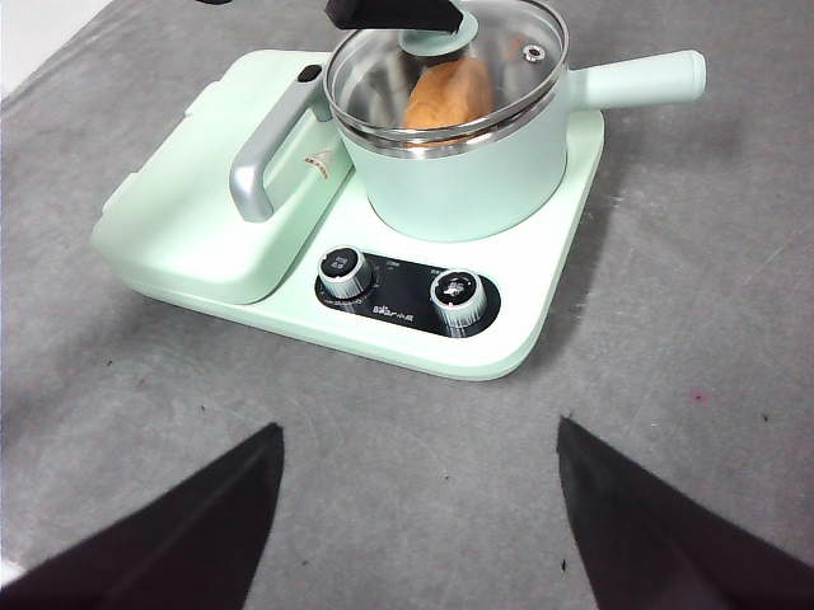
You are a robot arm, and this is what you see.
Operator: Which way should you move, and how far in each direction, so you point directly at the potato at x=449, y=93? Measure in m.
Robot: I'd say 0.020m right and 0.065m up.
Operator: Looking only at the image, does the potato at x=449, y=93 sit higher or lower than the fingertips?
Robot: In the image, the potato at x=449, y=93 appears higher than the fingertips.
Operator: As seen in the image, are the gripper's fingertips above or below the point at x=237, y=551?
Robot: The gripper's fingertips appear above the point at x=237, y=551 in the image.
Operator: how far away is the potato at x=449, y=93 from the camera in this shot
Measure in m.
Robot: Close to 0.363m.
